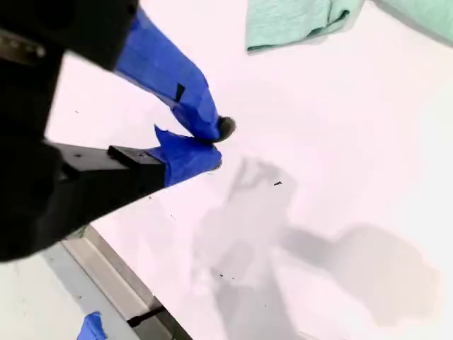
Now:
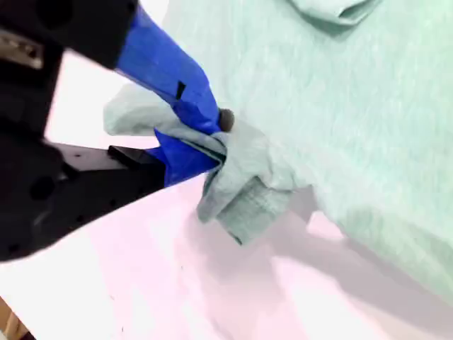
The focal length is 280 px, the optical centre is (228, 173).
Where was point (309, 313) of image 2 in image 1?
[296, 177]
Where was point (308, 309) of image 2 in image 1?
[295, 174]
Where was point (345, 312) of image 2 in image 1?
[324, 175]
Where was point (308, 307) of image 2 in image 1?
[296, 173]
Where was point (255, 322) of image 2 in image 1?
[249, 187]
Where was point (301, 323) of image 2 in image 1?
[287, 186]
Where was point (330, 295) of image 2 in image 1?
[316, 162]
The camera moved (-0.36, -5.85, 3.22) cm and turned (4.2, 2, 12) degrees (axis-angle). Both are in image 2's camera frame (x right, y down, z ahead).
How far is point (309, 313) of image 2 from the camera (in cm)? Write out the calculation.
Same point in image 1: (296, 177)
Lens distortion: small
With the camera's turn undone = (296, 177) rotated by (-4.2, -2, -12) degrees = (287, 184)
Parallax in y = 184 - 313 = -129 px
Pixels from centre = 184 - 173 = 11 px
Depth = (focal length · move down - pixels from centre · move ahead) / parallax = (280 · (-5.85) - 11 · 3.22) / (-129) = (-1638 - 35.42) / (-129) = -1673.42 / (-129) = 13.0 cm
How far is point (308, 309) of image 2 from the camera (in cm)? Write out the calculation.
Same point in image 1: (295, 174)
Lens distortion: small
With the camera's turn undone = (295, 174) rotated by (-4.2, -2, -12) degrees = (286, 181)
Parallax in y = 181 - 309 = -128 px
Pixels from centre = 181 - 173 = 8 px
Depth = (focal length · move down - pixels from centre · move ahead) / parallax = (280 · (-5.85) - 8 · 3.22) / (-128) = (-1638 - 25.76) / (-128) = -1663.76 / (-128) = 13.0 cm
